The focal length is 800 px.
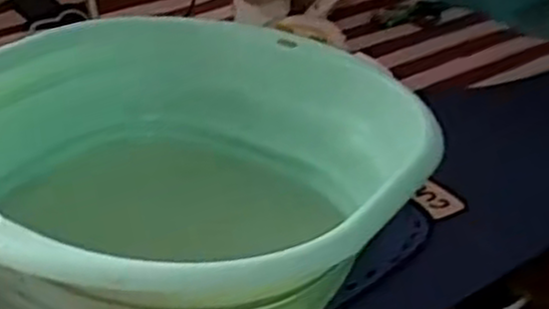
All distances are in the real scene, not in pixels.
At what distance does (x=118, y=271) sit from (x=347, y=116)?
25.5 cm

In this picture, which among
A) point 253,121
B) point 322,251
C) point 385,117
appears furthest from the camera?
point 253,121

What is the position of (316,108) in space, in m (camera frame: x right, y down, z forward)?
(0.030, -0.035, 0.612)

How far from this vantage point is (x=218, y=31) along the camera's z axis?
649 mm

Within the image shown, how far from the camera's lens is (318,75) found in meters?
0.61

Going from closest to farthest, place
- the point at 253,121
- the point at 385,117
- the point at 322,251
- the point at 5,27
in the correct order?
the point at 322,251, the point at 385,117, the point at 253,121, the point at 5,27

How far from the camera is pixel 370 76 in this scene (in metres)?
0.58

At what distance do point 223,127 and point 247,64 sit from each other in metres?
0.06

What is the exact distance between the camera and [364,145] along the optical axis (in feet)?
1.91

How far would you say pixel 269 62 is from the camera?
24.97 inches

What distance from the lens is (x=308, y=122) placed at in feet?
2.03

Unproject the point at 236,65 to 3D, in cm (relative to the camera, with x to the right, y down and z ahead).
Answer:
(-3.1, -7.2, 64.7)

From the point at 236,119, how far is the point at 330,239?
260mm

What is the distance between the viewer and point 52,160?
0.58 m

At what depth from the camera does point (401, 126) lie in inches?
21.62

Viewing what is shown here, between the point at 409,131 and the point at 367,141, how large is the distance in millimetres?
47

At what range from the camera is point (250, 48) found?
64.2cm

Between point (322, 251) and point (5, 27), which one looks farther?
point (5, 27)

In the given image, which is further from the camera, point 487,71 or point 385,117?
point 487,71

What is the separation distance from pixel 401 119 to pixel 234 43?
0.17m

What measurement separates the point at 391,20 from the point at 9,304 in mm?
684

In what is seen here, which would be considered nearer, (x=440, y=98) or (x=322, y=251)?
(x=322, y=251)

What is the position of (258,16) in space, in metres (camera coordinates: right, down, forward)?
(-0.020, -0.167, 0.976)
